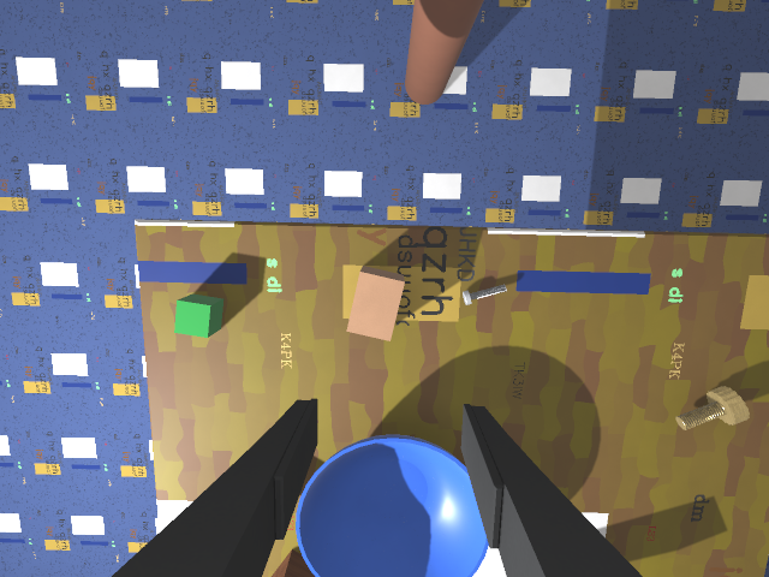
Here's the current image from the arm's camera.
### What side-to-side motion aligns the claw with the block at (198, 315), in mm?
left 149 mm

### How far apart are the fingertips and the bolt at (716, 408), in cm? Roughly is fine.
34 cm

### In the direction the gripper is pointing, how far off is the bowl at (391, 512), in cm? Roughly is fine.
21 cm

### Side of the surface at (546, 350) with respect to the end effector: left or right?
right

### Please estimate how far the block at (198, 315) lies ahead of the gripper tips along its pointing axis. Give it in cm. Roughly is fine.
19 cm

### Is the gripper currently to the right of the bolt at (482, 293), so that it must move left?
no

